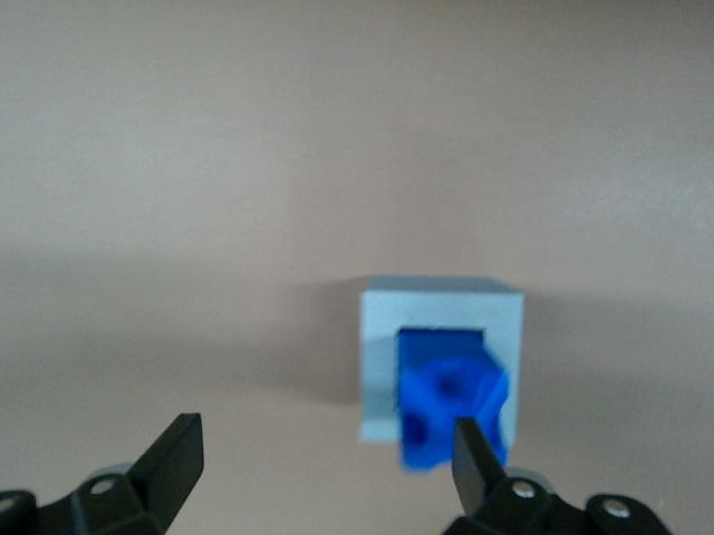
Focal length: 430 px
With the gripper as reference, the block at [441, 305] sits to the right.
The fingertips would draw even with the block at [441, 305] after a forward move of 9.5 cm.
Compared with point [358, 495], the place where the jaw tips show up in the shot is higher.
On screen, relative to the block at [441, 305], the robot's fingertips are lower.
